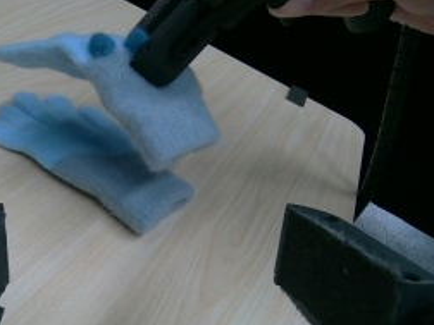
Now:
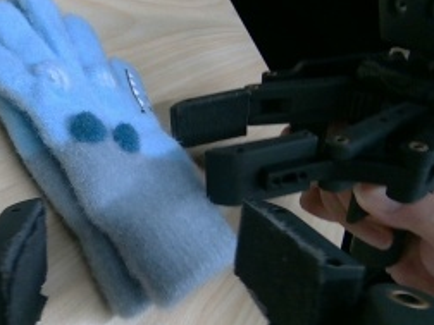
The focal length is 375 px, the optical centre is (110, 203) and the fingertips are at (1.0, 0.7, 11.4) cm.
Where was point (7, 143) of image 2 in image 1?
[39, 168]
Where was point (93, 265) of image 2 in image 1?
[112, 208]
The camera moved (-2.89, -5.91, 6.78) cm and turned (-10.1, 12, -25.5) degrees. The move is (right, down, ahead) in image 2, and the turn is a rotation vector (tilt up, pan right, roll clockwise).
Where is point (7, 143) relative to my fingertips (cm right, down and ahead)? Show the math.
Same point in image 1: (39, 168)
Lens distortion: small
Without the rotation = (39, 168) rotated by (10.1, -12, 25.5) degrees = (-9, 48)
Parallax in y = 48 − 143 = -95 px
Pixels from centre = 48 − 203 = -155 px
Depth = (focal length × move down − pixels from centre × move ahead) / parallax = (375 × (-5.91) − (-155) × 6.78) / (-95) = (-2216.25 − (-1050.9)) / (-95) = -1165.35 / (-95) = 12.3 cm
Right of the camera = (x − centre x) × depth / focal length = (7 − 110) × 12.3 / 375 = -3.4 cm
Down from the camera = (y − centre y) × depth / focal length = (143 − 203) × 12.3 / 375 = -2.0 cm
From the fingertips = (right, down, depth) − fingertips = (-3.4, -2.0, 12.3) − (1.0, 0.7, 11.4) = (-4.4, -2.7, 0.9) cm
Is that point where the fingertips would close? no
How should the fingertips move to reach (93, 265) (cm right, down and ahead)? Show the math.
Same point in image 1: (112, 208)
Lens distortion: small
Without the rotation = (112, 208) rotated by (10.1, -12, 25.5) degrees = (47, 125)
Parallax in y = 125 − 265 = -140 px
Pixels from centre = 125 − 203 = -78 px
Depth = (focal length × move down − pixels from centre × move ahead) / parallax = (375 × (-5.91) − (-78) × 6.78) / (-140) = (-2216.25 − (-528.84)) / (-140) = -1687.41 / (-140) = 12.1 cm
Right of the camera = (x − centre x) × depth / focal length = (93 − 110) × 12.1 / 375 = -0.5 cm
Down from the camera = (y − centre y) × depth / focal length = (265 − 203) × 12.1 / 375 = 2.0 cm
From the fingertips = (right, down, depth) − fingertips = (-0.5, 2.0, 12.1) − (1.0, 0.7, 11.4) = (-1.5, 1.3, 0.7) cm
Is that point where the fingertips would close? maybe
